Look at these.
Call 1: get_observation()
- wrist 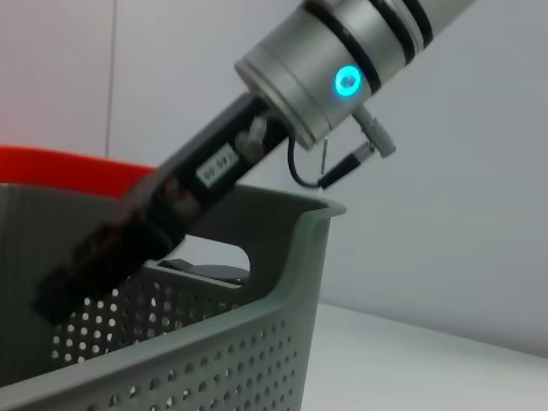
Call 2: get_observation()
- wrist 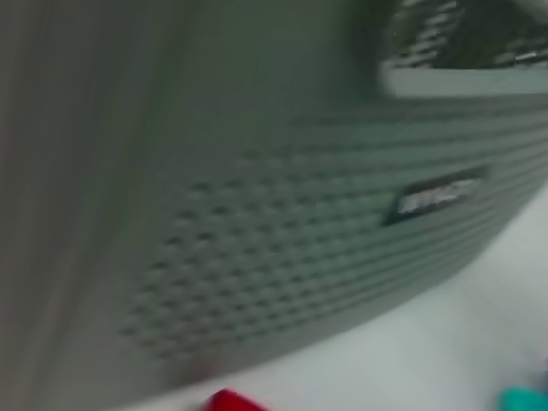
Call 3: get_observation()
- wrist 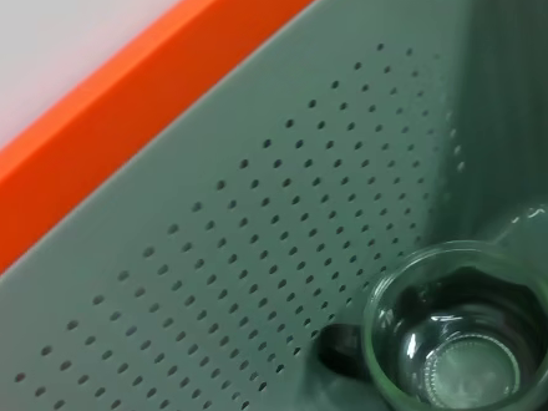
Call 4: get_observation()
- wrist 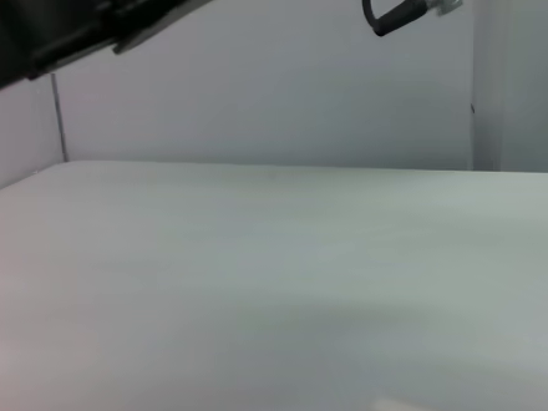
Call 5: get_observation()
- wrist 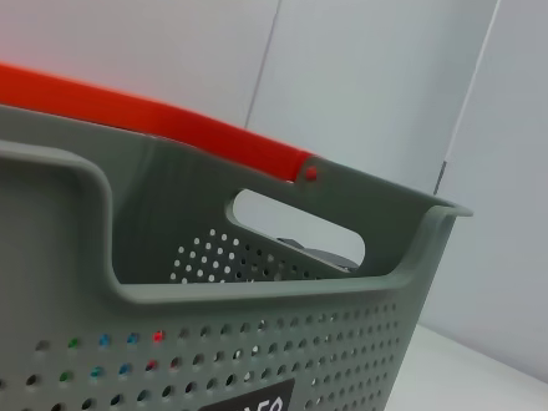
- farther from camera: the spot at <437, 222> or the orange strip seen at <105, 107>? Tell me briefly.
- The orange strip seen at <105, 107>.
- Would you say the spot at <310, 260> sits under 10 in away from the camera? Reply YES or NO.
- NO.
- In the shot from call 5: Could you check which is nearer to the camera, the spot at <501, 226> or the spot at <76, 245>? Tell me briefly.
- Pretty sure it's the spot at <76, 245>.
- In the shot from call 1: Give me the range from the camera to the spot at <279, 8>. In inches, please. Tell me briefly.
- It's 31.0 in away.
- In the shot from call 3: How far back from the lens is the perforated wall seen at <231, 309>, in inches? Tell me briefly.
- About 10.5 in from the camera.
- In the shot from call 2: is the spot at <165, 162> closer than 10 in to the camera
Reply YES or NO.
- YES.
